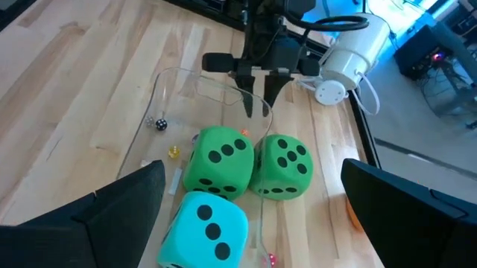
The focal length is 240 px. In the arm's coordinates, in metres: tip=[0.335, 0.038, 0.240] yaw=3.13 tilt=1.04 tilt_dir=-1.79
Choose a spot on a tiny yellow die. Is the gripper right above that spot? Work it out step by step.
Tiny yellow die: pixel (174, 151)
Where the gripper would land: (191, 250)
Error right in the image ≈ -0.030 m
Error up in the image ≈ 0.153 m
Image right, in the arm's axes = (cos(yaw), sin(yaw)) = (cos(3.13), sin(3.13)) = (-1.000, 0.012)
Image up, in the arm's axes = (-sin(yaw), cos(yaw)) = (-0.012, -1.000)
Move = error right * image right + error up * image up = -0.030 * (-1.000, 0.012) + 0.153 * (-0.012, -1.000) = (0.028, -0.153) m
New position = tip + move = (0.335, 0.038) + (0.028, -0.153) = (0.363, -0.115) m
Distance to move = sqrt(0.028^2 + (-0.153)^2) = 0.156 m
Lined up (within 0.02 m)? 0.156 >= 0.02, so no
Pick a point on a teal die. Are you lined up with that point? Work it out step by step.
Teal die: pixel (204, 240)
Where the gripper would land: (191, 250)
Error right in the image ≈ 0.012 m
Error up in the image ≈ 0.011 m
Image right, in the arm's axes = (cos(yaw), sin(yaw)) = (cos(3.13), sin(3.13)) = (-1.000, 0.012)
Image up, in the arm's axes = (-sin(yaw), cos(yaw)) = (-0.012, -1.000)
Move = error right * image right + error up * image up = 0.012 * (-1.000, 0.012) + 0.011 * (-0.012, -1.000) = (-0.012, -0.011) m
New position = tip + move = (0.335, 0.038) + (-0.012, -0.011) = (0.323, 0.027) m
Distance to move = sqrt((-0.012)^2 + (-0.011)^2) = 0.016 m
Lined up (within 0.02 m)? 0.016 < 0.02, so yes
